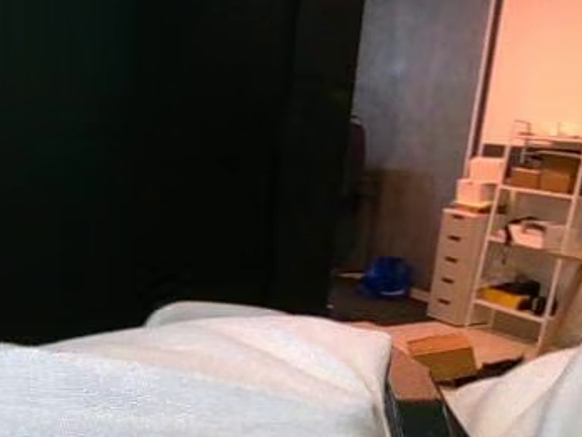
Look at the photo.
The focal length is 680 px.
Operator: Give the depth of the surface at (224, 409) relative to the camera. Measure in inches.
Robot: The surface at (224, 409) sits about 2.9in away.
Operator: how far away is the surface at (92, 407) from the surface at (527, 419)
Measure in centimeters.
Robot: Approximately 6.5cm.
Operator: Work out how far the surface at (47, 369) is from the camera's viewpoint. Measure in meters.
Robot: 0.076m.
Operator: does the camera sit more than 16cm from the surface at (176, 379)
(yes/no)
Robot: No.
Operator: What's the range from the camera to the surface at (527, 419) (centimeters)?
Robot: Looks like 10.1cm.
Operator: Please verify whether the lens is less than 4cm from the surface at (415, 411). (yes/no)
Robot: No.
